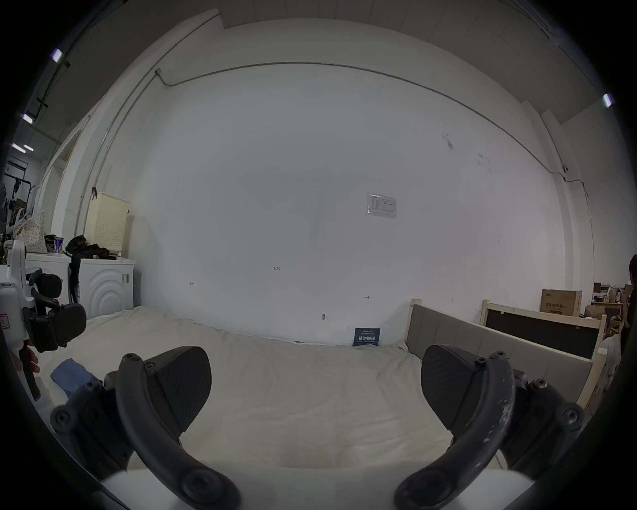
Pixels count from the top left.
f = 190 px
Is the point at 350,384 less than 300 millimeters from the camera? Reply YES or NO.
NO
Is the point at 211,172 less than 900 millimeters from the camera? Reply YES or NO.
NO
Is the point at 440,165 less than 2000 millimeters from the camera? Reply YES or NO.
YES
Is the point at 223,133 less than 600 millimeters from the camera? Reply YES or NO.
NO
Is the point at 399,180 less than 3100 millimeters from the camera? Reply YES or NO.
YES
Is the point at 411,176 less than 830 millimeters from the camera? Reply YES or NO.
NO
